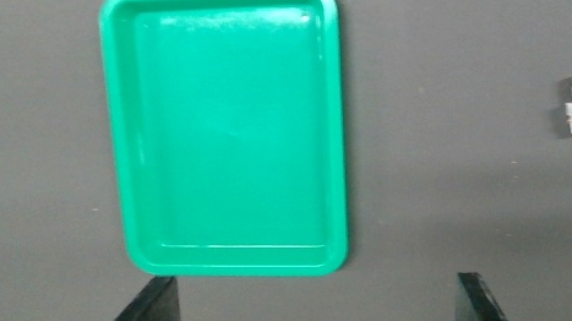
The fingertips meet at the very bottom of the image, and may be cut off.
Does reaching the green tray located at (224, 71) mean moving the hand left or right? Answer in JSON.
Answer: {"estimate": "left"}
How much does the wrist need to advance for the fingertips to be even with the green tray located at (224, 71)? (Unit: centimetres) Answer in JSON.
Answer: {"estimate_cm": 39.0}
